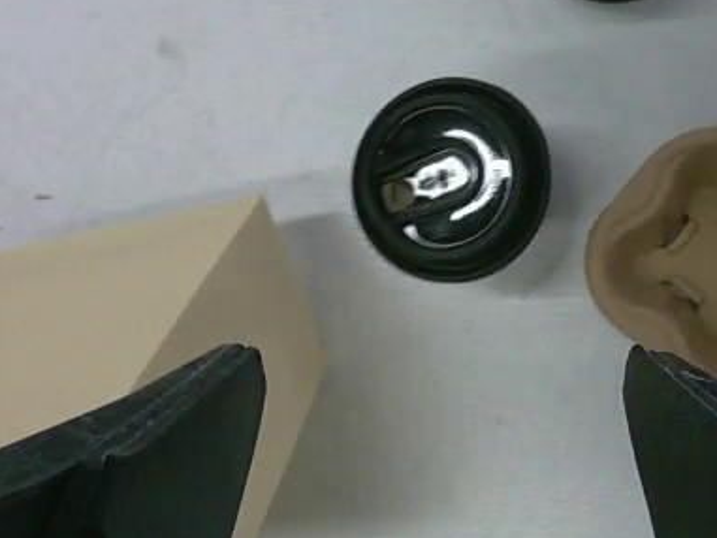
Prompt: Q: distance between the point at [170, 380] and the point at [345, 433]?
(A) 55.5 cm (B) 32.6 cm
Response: B

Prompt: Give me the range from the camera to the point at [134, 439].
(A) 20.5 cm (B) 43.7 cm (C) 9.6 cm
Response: C

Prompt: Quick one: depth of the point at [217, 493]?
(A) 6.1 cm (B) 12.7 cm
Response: B

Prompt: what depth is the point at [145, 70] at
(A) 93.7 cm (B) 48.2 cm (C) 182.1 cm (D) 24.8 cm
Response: B

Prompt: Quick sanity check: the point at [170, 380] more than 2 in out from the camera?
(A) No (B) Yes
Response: B

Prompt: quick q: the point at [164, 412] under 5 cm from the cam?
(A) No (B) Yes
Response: A

